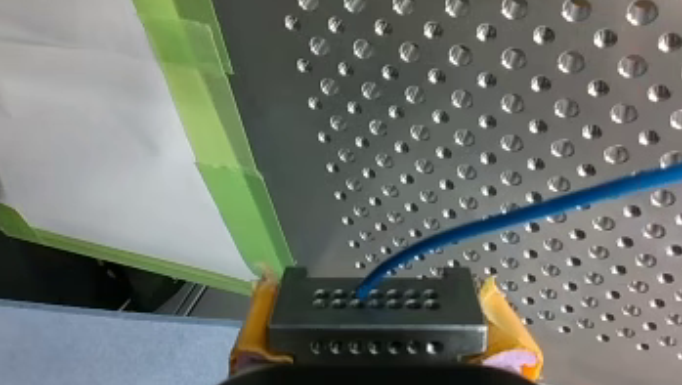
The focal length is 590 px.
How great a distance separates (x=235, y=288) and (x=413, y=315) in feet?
1.172

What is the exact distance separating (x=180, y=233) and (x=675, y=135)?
0.319 meters

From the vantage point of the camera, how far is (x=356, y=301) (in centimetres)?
11.6

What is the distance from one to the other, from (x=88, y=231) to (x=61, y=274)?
0.391 metres

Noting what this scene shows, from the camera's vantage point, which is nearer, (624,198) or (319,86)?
(624,198)

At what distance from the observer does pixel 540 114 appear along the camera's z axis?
228mm

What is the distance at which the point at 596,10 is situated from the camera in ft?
0.631

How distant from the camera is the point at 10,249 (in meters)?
0.736

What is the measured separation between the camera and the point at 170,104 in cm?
31.9

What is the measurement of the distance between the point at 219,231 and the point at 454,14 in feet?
0.773

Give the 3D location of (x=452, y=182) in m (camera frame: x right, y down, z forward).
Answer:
(0.052, -0.005, 0.274)

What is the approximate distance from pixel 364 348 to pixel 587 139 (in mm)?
158

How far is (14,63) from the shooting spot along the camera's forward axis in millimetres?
364

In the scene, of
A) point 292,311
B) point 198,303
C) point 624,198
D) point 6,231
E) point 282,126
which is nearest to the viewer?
point 292,311

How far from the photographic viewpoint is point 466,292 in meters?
0.118

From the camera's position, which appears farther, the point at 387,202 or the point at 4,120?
the point at 4,120

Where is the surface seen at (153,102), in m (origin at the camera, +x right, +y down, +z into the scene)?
(-0.101, -0.048, 0.325)

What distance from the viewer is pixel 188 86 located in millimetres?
302

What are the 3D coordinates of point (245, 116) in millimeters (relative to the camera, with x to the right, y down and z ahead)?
(-48, -38, 300)

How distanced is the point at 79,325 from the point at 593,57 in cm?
44.1

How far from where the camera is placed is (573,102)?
221mm

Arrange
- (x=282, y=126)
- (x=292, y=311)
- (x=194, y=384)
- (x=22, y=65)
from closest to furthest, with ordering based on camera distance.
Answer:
1. (x=292, y=311)
2. (x=282, y=126)
3. (x=22, y=65)
4. (x=194, y=384)

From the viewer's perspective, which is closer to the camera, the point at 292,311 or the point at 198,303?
the point at 292,311
